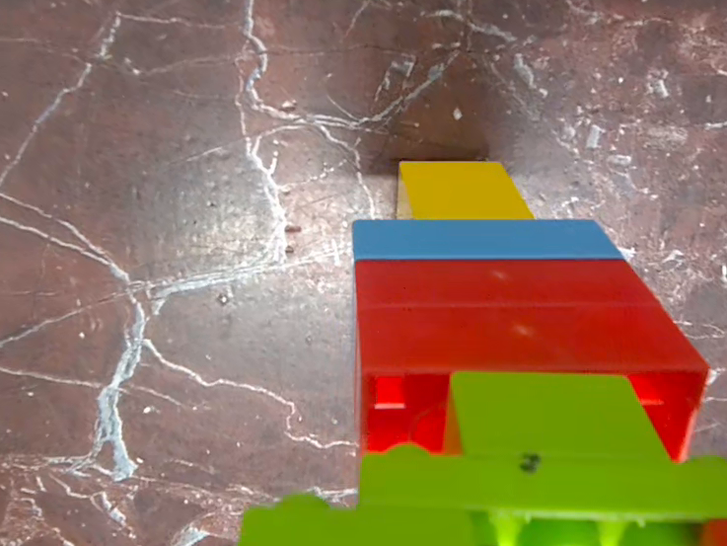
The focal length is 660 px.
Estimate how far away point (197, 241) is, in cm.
21.8
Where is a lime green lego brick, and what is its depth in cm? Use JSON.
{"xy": [522, 414], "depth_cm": 10.9}
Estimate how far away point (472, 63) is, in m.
0.199
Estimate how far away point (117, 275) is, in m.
0.222
